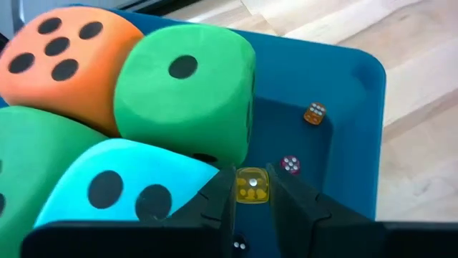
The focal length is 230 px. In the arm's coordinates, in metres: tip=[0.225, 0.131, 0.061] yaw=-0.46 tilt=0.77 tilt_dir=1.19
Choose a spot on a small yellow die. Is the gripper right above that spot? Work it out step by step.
Small yellow die: at (251, 185)
Going straight down, the gripper lands at: (252, 171)
Offset right in the picture ≈ 0.000 m
Offset up in the picture ≈ -0.008 m
Picture right, in the arm's axes = (cos(yaw), sin(yaw)) = (cos(-0.46), sin(-0.46)) = (0.896, -0.444)
Picture up, in the arm's axes = (-sin(yaw), cos(yaw)) = (0.444, 0.896)
Move = offset right * picture right + offset up * picture up = 0.000 * (0.896, -0.444) + (-0.008) * (0.444, 0.896) = (-0.004, -0.007) m
New position = tip + move = (0.225, 0.131) + (-0.004, -0.007) = (0.221, 0.124) m
Length of the move = sqrt((-0.004)^2 + (-0.007)^2) = 0.008 m
Lined up (within 0.02 m)? 0.008 < 0.02, so yes
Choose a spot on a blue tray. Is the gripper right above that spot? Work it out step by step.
Blue tray: at (357, 107)
Going straight down, the gripper lands at: (252, 171)
Offset right in the picture ≈ 0.078 m
Offset up in the picture ≈ 0.055 m
Picture right, in the arm's axes = (cos(yaw), sin(yaw)) = (cos(-0.46), sin(-0.46)) = (0.896, -0.444)
Picture up, in the arm's axes = (-sin(yaw), cos(yaw)) = (0.444, 0.896)
Move = offset right * picture right + offset up * picture up = 0.078 * (0.896, -0.444) + 0.055 * (0.444, 0.896) = (0.094, 0.015) m
New position = tip + move = (0.225, 0.131) + (0.094, 0.015) = (0.319, 0.146) m
Length of the move = sqrt(0.094^2 + 0.015^2) = 0.095 m
Lined up (within 0.02 m)? 0.095 >= 0.02, so no
